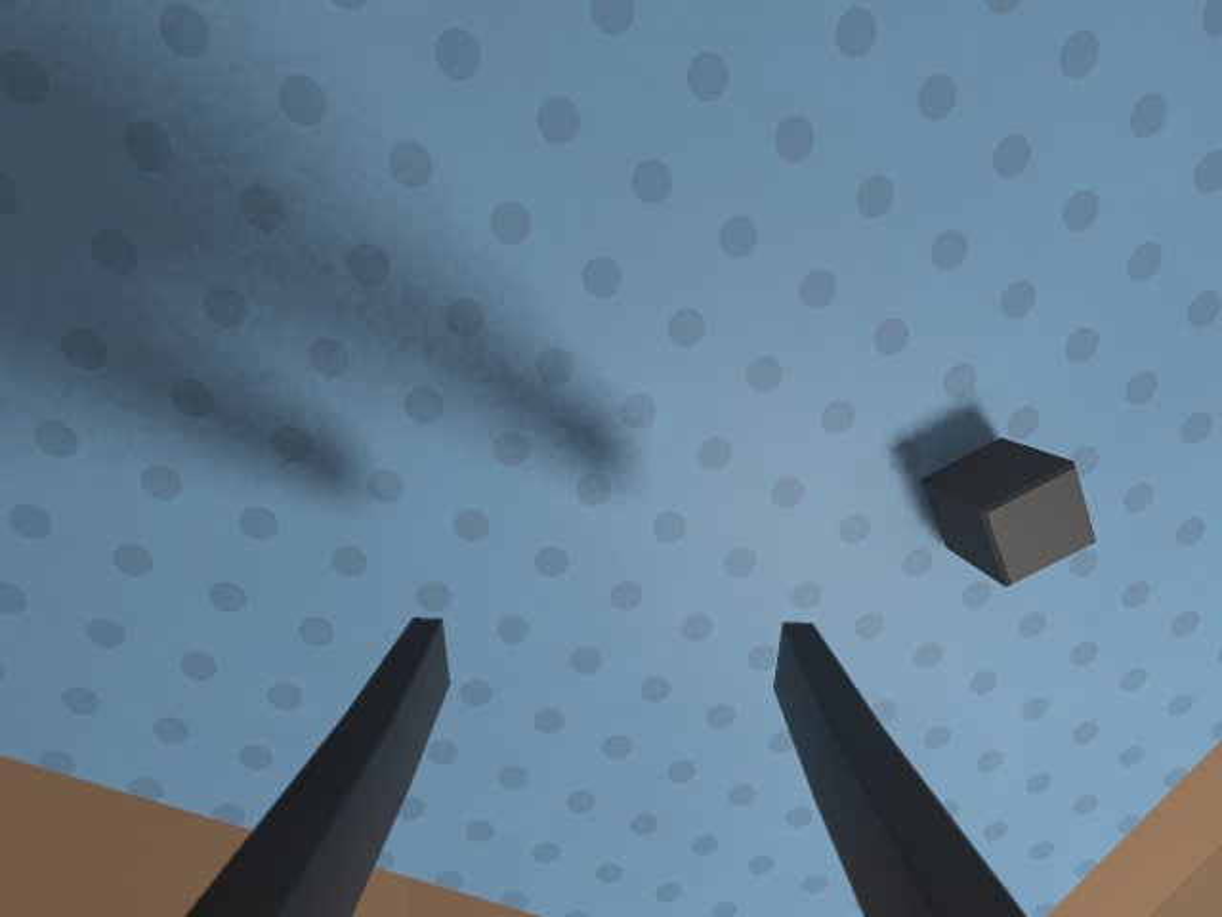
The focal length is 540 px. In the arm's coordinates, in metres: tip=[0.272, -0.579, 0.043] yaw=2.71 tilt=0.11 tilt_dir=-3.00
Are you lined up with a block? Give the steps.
Block: at (1011, 509)
Going straight down, the gripper lands at: (596, 538)
Offset right in the picture ≈ 0.097 m
Offset up in the picture ≈ 0.017 m
Picture right, in the arm's axes = (cos(yaw), sin(yaw)) = (cos(2.71), sin(2.71)) = (-0.908, 0.418)
Picture up, in the arm's axes = (-sin(yaw), cos(yaw)) = (-0.418, -0.908)
Move = offset right × picture right + offset up × picture up = 0.097 × (-0.908, 0.418) + 0.017 × (-0.418, -0.908) = (-0.095, 0.025) m
Target = tip + move = (0.272, -0.579) + (-0.095, 0.025) = (0.177, -0.554) m
Distance to move = √((-0.095)² + 0.025²) = 0.098 m
Lined up (within 0.02 m)? 0.098 ≥ 0.02, so no
